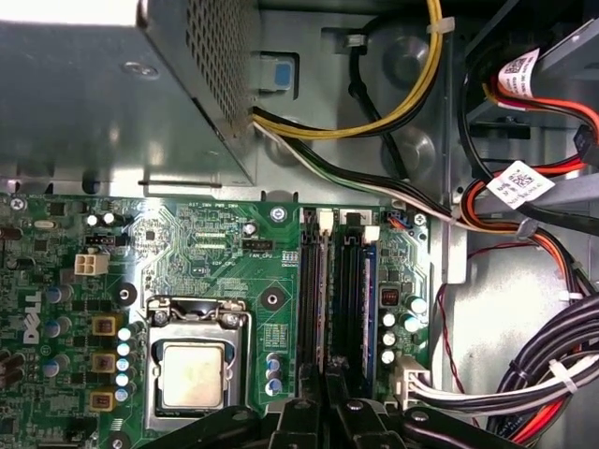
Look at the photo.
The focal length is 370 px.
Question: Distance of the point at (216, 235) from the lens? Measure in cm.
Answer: 19.0 centimetres

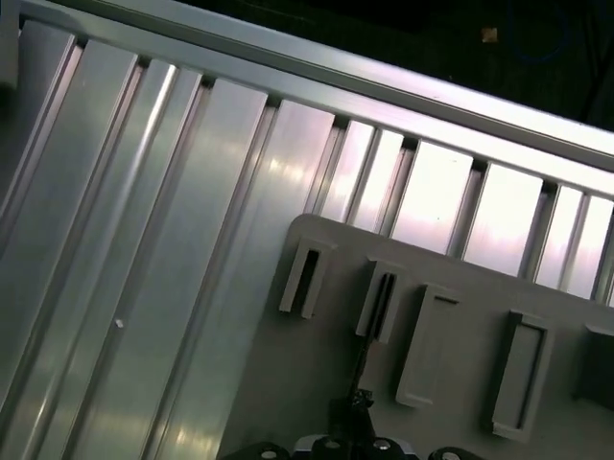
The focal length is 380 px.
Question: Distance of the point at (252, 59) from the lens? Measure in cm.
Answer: 20.6 centimetres

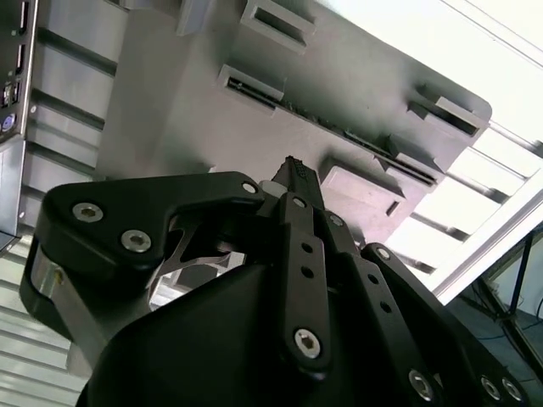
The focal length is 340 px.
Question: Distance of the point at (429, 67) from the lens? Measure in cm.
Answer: 19.2 centimetres

